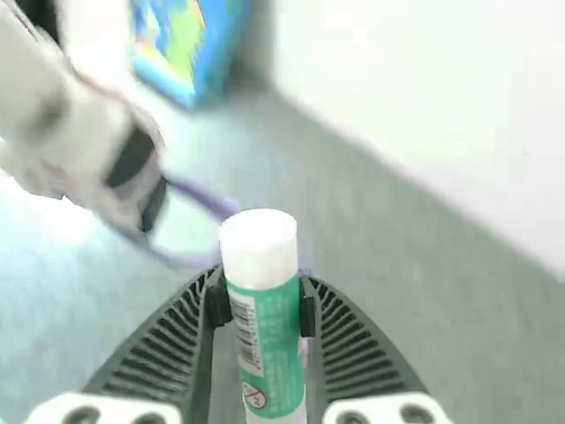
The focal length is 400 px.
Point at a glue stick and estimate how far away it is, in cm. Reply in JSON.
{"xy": [260, 309], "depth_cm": 12.0}
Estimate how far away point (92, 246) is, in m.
0.438
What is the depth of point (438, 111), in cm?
46.8
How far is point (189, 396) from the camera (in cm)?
8.0
